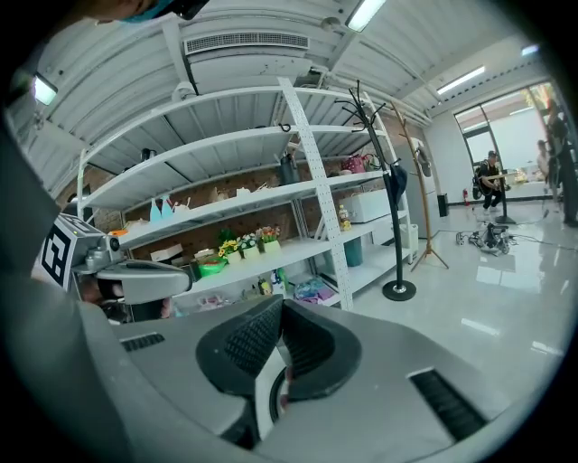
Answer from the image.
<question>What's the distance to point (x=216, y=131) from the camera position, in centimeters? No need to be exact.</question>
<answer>approximately 109 cm</answer>
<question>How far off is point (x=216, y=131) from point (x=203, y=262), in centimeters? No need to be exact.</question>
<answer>approximately 124 cm</answer>
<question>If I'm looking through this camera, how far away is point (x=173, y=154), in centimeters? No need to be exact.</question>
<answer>approximately 63 cm</answer>
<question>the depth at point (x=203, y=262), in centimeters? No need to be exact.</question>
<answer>approximately 90 cm</answer>
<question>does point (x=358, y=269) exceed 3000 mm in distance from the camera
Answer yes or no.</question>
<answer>no</answer>
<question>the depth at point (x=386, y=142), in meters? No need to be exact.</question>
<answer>approximately 1.08 m</answer>
